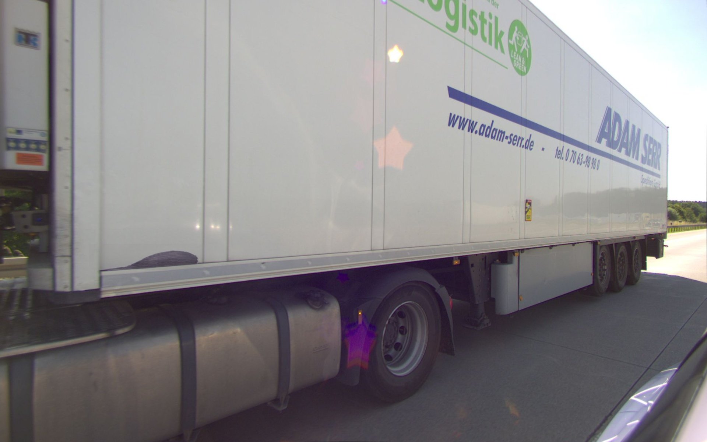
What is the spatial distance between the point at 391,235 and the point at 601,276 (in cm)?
558

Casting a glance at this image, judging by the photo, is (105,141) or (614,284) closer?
(105,141)

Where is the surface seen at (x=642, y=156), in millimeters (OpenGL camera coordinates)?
(6356, 1250, -7926)

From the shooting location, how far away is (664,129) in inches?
378

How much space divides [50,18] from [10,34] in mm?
163

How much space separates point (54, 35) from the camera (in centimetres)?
153

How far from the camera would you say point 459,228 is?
3.41 metres

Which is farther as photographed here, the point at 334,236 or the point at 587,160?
the point at 587,160

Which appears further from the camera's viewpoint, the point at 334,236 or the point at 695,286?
the point at 695,286

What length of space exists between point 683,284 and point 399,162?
9.19 metres

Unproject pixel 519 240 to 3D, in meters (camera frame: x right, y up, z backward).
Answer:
(1.97, -0.27, -4.22)

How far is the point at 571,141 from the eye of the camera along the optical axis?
5.21 m

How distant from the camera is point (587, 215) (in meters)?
5.76

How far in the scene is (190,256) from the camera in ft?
6.06

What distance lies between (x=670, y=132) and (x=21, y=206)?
44.3 feet

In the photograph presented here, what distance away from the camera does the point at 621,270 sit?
24.0ft

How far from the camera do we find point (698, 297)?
6823mm

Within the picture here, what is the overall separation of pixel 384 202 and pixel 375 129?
53cm

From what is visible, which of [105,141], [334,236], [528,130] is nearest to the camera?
[105,141]

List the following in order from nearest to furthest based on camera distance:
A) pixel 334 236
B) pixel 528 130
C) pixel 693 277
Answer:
pixel 334 236 < pixel 528 130 < pixel 693 277

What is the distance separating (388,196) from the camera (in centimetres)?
281

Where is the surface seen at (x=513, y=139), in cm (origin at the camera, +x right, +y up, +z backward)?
(184, 83, -409)

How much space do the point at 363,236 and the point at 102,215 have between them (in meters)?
1.57
